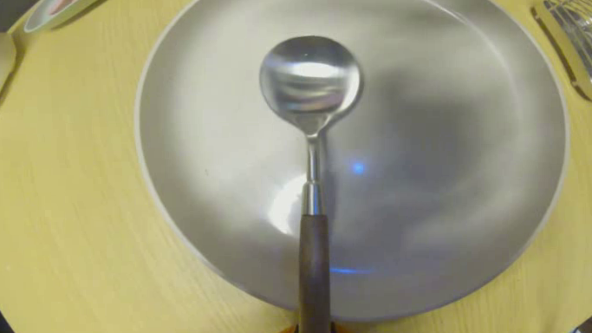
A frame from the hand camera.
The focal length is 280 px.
1. What's the camera depth reading for the plate at x=453, y=57? No need to be exact.
131 mm
2. How far does the point at x=236, y=29 lie from the point of view of this shot? No need to be exact.
138 mm
3. Distance of the plate at x=453, y=57 relative to the point at x=289, y=290? No need to be exact.
163 mm
4. Measure the spoon at x=312, y=161 to the point at x=549, y=240, straight line. No need to be exact.
157 mm
5. Taking depth into account, what's the distance between the point at x=236, y=29 and the point at x=480, y=68? No need to be exact.
134 mm
6. From the camera, how far is the spoon at x=312, y=161? No need to be exact.
124 mm
7. For this image, determine the depth of the point at x=256, y=264. No need to be exact.
122 mm
